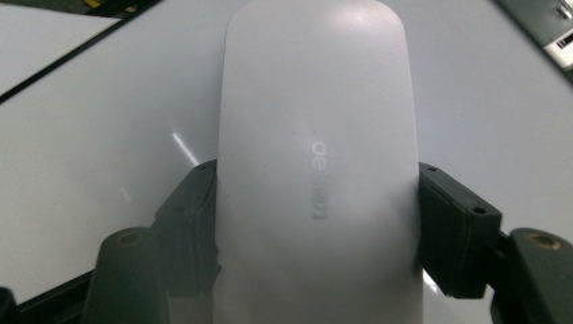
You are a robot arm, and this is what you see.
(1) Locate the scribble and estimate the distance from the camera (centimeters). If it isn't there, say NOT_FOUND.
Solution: NOT_FOUND
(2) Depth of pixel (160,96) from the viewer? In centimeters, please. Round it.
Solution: 12
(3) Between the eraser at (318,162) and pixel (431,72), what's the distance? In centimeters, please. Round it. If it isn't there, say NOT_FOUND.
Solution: 8
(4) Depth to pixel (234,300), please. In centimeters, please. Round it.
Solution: 8
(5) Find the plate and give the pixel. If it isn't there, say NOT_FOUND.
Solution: NOT_FOUND
